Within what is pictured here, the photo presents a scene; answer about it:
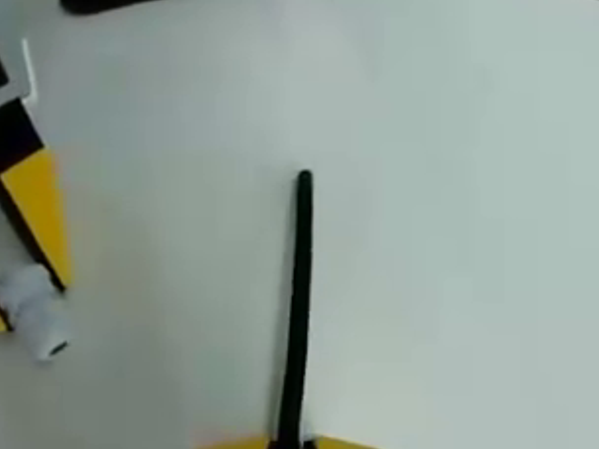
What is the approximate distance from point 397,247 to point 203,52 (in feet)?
0.50

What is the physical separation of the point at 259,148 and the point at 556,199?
6.13 inches

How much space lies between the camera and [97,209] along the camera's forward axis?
0.515 feet

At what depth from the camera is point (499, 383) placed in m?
0.14

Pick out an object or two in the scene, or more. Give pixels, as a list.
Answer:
- cable (300, 278)

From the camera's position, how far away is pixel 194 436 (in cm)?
11.7

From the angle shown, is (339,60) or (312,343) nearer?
(312,343)

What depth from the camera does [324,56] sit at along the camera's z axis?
0.23 m

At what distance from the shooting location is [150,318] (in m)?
0.14

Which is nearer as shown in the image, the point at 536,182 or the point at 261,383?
the point at 261,383

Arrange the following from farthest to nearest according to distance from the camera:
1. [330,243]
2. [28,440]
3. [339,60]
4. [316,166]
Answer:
[339,60], [316,166], [330,243], [28,440]

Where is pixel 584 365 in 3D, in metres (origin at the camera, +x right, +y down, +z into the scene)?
(0.125, 0.059, 0.142)

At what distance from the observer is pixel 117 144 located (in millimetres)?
176

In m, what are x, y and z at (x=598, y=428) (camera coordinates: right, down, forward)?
(0.129, 0.084, 0.127)

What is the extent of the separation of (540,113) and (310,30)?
0.513 ft

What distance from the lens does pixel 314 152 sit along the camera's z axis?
185mm

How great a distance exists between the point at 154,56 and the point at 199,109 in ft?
0.19

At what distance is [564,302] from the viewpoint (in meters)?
0.16
